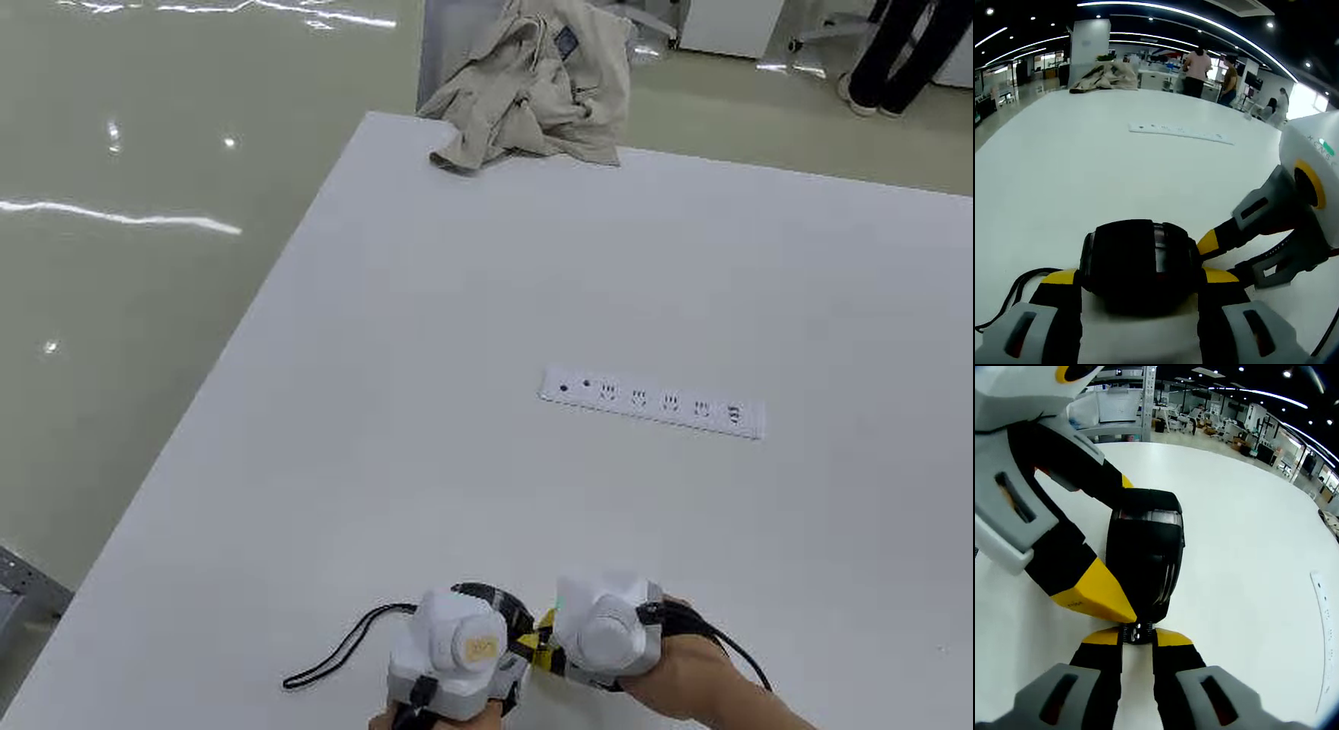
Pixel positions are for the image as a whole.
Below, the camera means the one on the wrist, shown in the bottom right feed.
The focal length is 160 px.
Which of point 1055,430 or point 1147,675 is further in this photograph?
point 1147,675

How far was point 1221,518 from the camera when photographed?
0.230 metres

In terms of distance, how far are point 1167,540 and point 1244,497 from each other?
29.8cm

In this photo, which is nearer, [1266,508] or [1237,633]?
[1237,633]

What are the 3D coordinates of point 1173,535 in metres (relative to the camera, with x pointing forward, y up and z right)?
(0.081, 0.006, 0.008)

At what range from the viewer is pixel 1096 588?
6.3cm

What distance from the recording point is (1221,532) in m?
0.211

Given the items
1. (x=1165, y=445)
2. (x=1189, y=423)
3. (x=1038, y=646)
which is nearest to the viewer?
(x=1038, y=646)

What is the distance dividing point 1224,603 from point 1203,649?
0.052 meters

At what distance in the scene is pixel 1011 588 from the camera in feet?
0.394

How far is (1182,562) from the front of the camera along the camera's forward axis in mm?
173

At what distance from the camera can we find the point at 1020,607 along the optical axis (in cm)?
11.1

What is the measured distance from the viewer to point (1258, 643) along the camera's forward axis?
0.124 meters

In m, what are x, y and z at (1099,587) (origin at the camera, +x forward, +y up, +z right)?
(0.064, -0.017, -0.025)

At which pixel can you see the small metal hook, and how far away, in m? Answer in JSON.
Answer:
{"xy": [1137, 631], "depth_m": 0.105}

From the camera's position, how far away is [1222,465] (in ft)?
1.261

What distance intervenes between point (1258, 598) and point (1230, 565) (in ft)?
0.178

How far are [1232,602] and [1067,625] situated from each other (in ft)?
0.536
